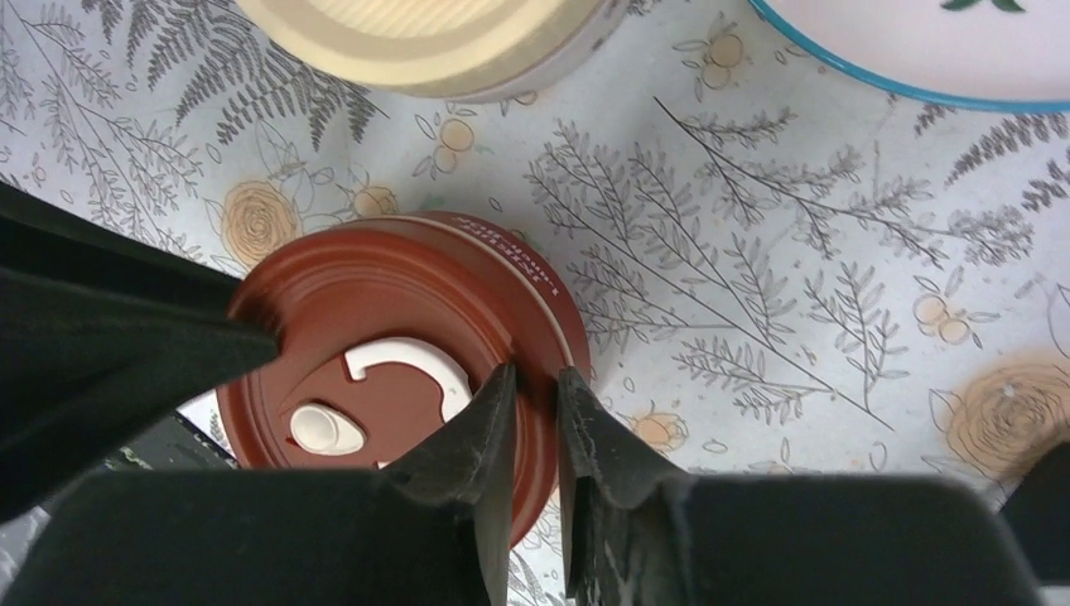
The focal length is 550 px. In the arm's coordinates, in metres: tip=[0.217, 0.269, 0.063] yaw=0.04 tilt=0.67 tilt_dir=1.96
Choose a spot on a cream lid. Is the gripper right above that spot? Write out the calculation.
Cream lid: at (418, 47)
Where the gripper would land: (566, 338)
Gap right in the picture ≈ -0.027 m
Gap up in the picture ≈ 0.083 m
Picture right, in the arm's axes = (cos(yaw), sin(yaw)) = (cos(0.04), sin(0.04)) = (0.999, 0.040)
Picture up, in the arm's axes = (-sin(yaw), cos(yaw)) = (-0.040, 0.999)
Move = gap right * picture right + gap up * picture up = -0.027 * (0.999, 0.040) + 0.083 * (-0.040, 0.999) = (-0.030, 0.082) m
New position = tip + move = (0.217, 0.269) + (-0.030, 0.082) = (0.187, 0.351) m
Distance to move = sqrt((-0.030)^2 + 0.082^2) = 0.087 m
Lined up (within 0.02 m)? 0.087 >= 0.02, so no
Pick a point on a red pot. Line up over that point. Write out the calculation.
Red pot: at (433, 278)
Where the gripper would land: (566, 338)
Gap right in the picture ≈ -0.027 m
Gap up in the picture ≈ 0.027 m
Picture right, in the arm's axes = (cos(yaw), sin(yaw)) = (cos(0.04), sin(0.04)) = (0.999, 0.040)
Picture up, in the arm's axes = (-sin(yaw), cos(yaw)) = (-0.040, 0.999)
Move = gap right * picture right + gap up * picture up = -0.027 * (0.999, 0.040) + 0.027 * (-0.040, 0.999) = (-0.028, 0.026) m
New position = tip + move = (0.217, 0.269) + (-0.028, 0.026) = (0.189, 0.295) m
Distance to move = sqrt((-0.028)^2 + 0.026^2) = 0.038 m
Lined up to begin with (within 0.02 m)? 0.038 >= 0.02, so no
